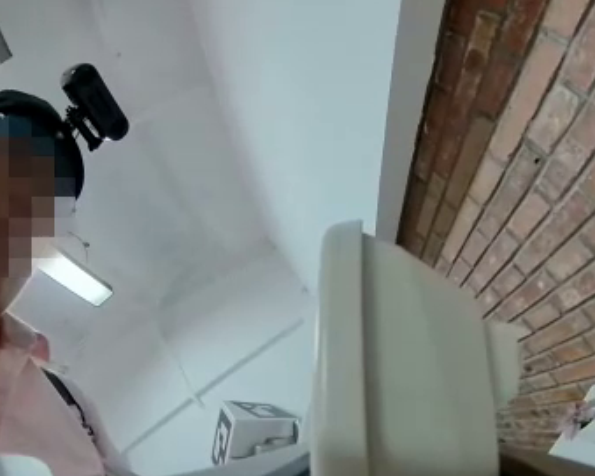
the spot at [530, 434] depth estimate (millimetres): 523
the spot at [216, 144] distance from viewpoint (millimetres): 2131
the spot at [176, 382] z distance from camera (millimetres): 2343
closer one (the spot at [550, 169], the spot at [339, 150]): spot at [550, 169]
the spot at [492, 132] depth value (millimetres): 398
